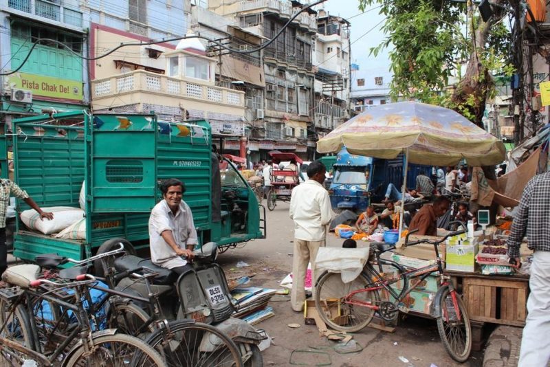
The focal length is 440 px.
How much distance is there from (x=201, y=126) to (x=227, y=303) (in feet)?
11.5

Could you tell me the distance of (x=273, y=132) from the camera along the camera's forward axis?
35.0m

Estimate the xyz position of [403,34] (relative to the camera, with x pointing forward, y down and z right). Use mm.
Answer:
(8008, -2699, 2325)

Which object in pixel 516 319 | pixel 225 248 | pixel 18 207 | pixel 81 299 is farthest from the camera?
pixel 225 248

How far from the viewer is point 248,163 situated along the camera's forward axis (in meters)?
32.0

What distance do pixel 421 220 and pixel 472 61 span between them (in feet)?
11.4

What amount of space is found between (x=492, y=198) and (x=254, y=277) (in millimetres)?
3920

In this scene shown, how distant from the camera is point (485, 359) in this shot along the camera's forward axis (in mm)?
3652

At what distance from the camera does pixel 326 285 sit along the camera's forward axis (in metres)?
4.78

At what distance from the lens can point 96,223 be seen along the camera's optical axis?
543cm

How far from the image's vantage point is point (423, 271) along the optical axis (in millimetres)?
4438

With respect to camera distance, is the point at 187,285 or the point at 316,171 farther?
the point at 316,171

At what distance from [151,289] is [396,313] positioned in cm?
250

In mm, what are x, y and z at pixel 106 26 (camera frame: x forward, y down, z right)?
(20828, -7410, -7962)

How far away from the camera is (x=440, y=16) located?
27.0 ft

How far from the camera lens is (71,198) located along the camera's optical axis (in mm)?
7137

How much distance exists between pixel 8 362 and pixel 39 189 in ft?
11.7

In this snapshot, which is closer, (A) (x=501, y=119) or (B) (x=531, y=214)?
(B) (x=531, y=214)

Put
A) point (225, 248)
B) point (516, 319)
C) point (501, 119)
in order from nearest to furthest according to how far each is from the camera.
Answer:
1. point (516, 319)
2. point (225, 248)
3. point (501, 119)

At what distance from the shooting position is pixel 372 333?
4.70 metres

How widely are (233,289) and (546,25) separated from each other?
7.02 metres

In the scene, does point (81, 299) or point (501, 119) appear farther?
point (501, 119)

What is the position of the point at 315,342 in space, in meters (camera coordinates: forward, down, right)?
(4.52, 1.63, 0.42)
